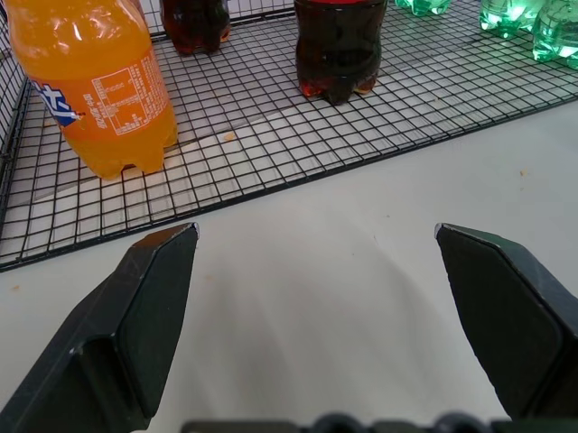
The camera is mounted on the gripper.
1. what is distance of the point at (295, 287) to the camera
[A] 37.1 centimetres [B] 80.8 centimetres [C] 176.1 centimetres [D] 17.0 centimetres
D
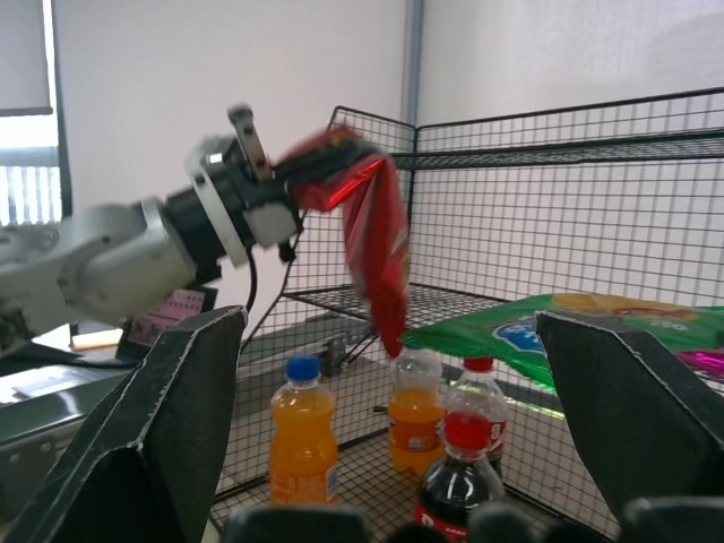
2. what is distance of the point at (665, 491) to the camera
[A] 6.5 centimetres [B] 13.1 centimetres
A
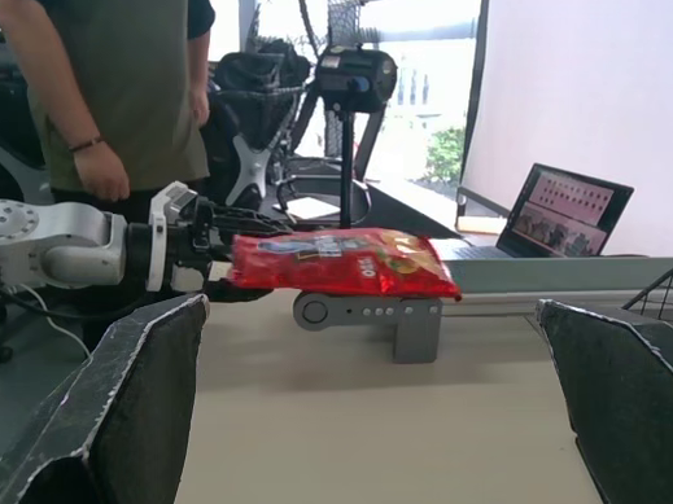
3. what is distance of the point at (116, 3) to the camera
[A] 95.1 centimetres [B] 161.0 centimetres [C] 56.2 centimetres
A
